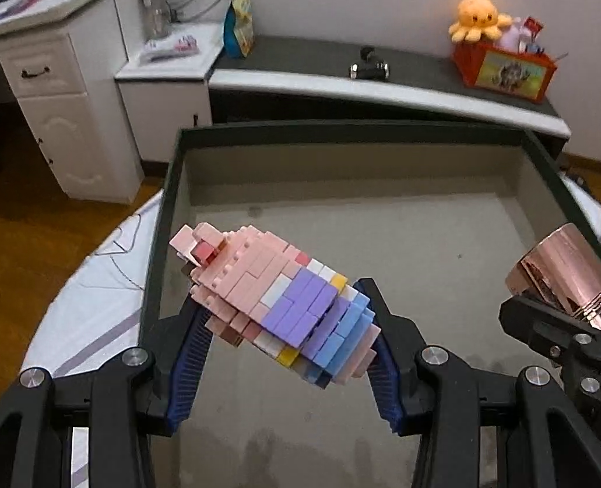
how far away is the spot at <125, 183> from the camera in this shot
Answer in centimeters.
109.7 cm from the camera.
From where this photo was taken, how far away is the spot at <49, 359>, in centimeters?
Around 18.0 cm.
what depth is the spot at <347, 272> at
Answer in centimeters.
About 23.1 cm.
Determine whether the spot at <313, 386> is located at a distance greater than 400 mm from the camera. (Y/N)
N
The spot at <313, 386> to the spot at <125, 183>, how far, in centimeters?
I'd say 112.1 cm.
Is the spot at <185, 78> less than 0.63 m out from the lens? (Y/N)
N
